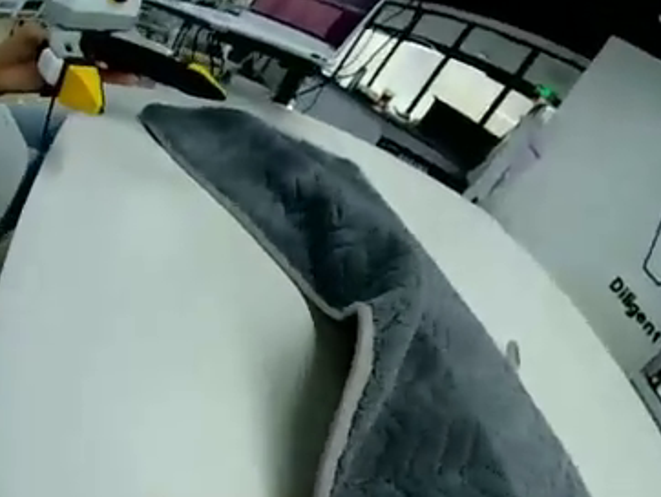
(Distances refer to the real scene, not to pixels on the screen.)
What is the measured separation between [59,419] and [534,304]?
64.4 cm

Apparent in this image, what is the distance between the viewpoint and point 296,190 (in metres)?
0.33

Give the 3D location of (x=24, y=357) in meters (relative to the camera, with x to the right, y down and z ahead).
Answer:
(-0.111, 0.032, 0.104)

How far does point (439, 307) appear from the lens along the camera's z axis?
309 millimetres

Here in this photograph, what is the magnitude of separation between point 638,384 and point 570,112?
1957 mm

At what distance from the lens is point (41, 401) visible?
0.10 meters

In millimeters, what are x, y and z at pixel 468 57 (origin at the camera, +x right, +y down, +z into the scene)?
(1610, -2347, 4008)

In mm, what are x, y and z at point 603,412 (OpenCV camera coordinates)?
(391, 200, 409)

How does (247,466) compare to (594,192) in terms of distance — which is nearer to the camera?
(247,466)

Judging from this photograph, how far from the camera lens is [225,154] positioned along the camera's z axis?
34.2 centimetres

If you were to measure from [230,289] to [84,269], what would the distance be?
0.08 metres

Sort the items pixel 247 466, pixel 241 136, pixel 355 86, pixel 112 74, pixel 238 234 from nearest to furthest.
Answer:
pixel 247 466 < pixel 238 234 < pixel 112 74 < pixel 241 136 < pixel 355 86

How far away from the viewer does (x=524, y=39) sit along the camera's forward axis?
341.9cm

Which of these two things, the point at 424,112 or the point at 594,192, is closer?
the point at 594,192

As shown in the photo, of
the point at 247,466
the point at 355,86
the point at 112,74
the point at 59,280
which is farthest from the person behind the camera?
the point at 355,86

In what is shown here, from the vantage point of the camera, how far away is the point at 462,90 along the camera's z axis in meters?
4.03

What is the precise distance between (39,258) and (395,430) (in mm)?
190

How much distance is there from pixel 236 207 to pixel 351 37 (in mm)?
488

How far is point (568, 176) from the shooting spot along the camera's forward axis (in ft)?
7.92

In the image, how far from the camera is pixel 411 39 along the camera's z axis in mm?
4632

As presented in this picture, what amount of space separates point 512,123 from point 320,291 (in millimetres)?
4059

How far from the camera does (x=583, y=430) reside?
31.6 centimetres

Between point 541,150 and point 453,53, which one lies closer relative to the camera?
point 541,150
